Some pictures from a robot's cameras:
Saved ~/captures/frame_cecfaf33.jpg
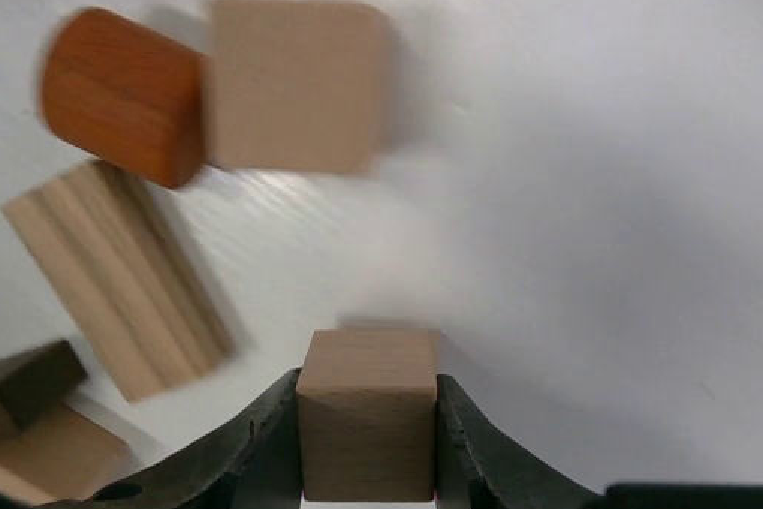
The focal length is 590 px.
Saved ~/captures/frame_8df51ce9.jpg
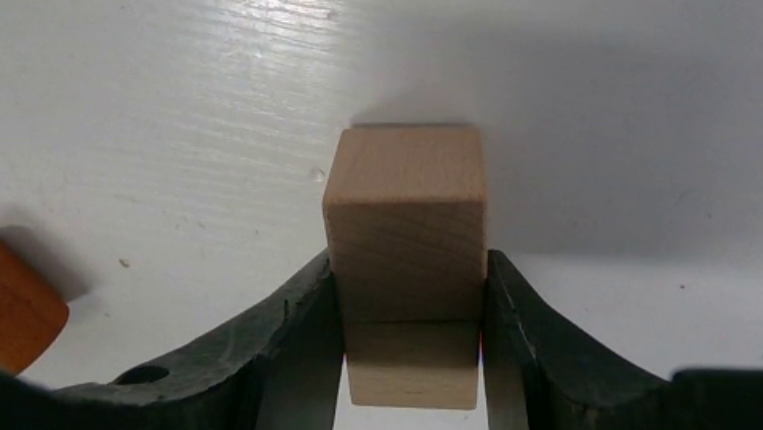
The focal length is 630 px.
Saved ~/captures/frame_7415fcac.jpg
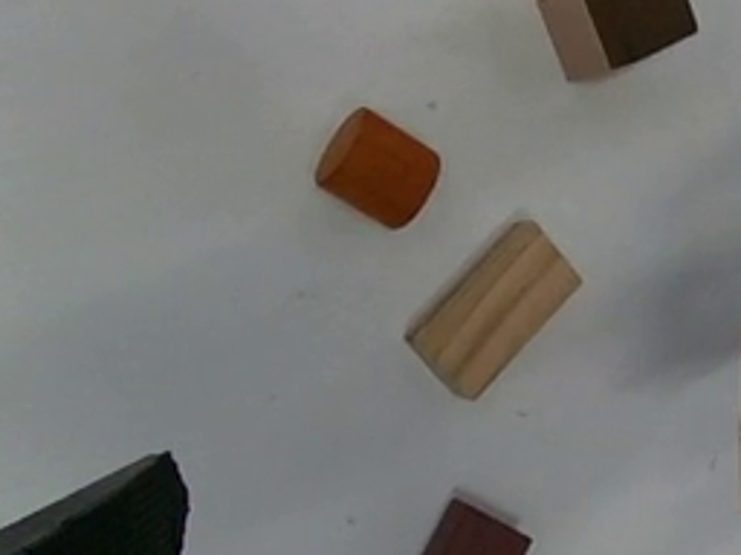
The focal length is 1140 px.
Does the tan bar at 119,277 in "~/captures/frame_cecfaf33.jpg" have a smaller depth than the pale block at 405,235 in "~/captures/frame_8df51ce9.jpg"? No
